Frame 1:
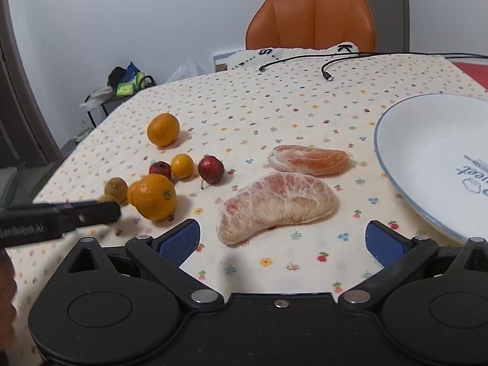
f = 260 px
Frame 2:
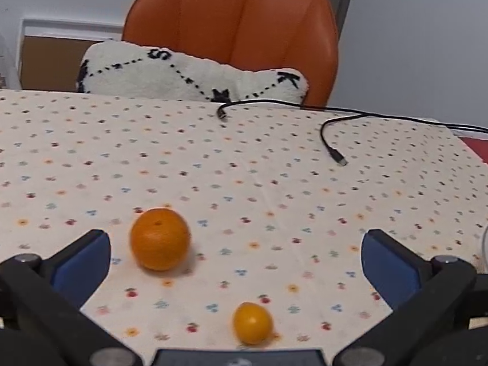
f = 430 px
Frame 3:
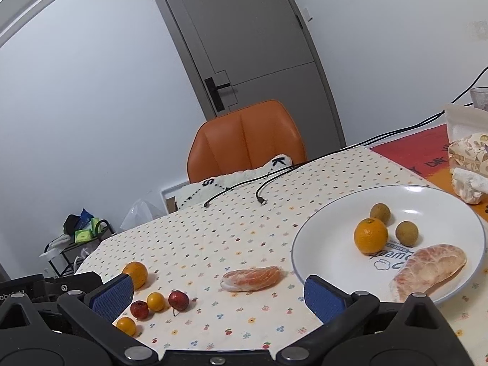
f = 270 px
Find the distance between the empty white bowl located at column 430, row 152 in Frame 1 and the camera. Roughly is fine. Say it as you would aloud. Twenty-two centimetres.
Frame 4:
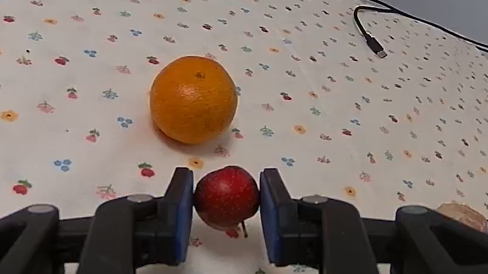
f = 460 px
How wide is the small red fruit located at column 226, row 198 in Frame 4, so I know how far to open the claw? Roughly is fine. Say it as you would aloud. Two centimetres.
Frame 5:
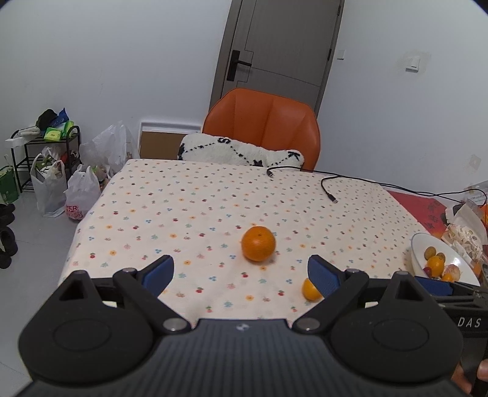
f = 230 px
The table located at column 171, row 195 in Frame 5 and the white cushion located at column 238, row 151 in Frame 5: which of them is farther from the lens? The white cushion.
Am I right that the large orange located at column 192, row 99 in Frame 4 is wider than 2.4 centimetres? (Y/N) Y.
